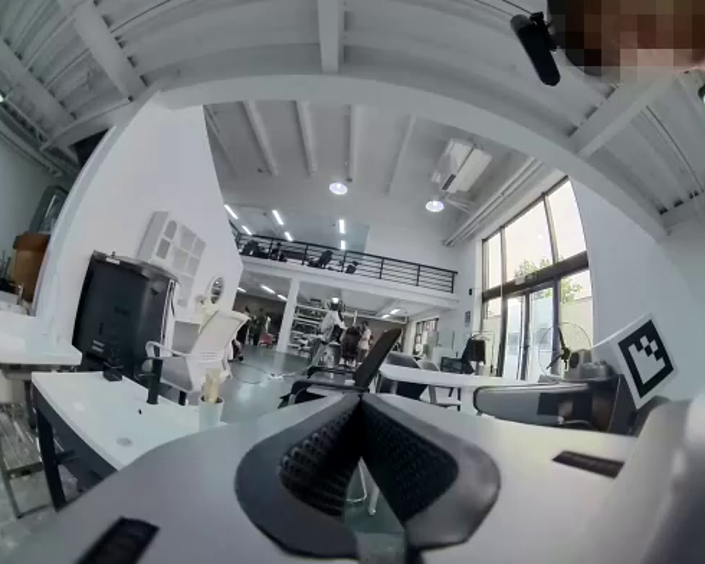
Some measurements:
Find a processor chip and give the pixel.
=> The camera can't see the processor chip from here.
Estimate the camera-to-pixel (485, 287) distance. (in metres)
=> 5.43 meters
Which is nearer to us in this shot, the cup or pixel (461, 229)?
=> the cup
